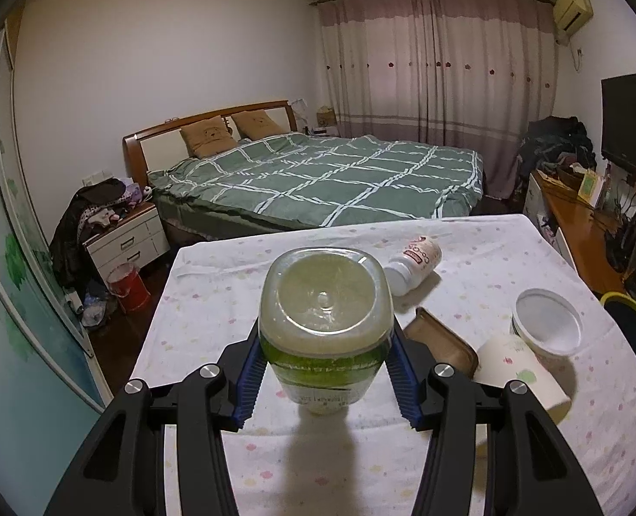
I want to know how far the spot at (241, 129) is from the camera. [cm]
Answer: 223cm
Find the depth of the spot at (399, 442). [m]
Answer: 0.16m
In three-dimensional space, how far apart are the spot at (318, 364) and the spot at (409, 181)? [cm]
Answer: 123cm
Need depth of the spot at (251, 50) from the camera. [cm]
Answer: 211cm
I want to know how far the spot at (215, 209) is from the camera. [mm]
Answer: 1208mm
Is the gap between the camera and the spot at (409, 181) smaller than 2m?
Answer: yes
